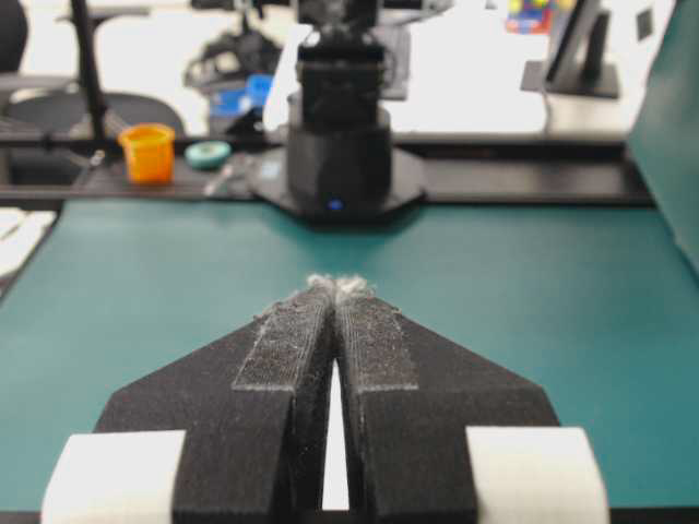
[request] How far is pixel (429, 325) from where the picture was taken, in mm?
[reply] 637mm
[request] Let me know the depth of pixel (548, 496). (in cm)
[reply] 7.6cm
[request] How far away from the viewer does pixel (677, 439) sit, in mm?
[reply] 521mm
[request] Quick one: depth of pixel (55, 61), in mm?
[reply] 1691mm
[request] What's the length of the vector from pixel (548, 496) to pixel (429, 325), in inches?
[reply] 22.2in
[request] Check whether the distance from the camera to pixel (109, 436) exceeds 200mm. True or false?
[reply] false
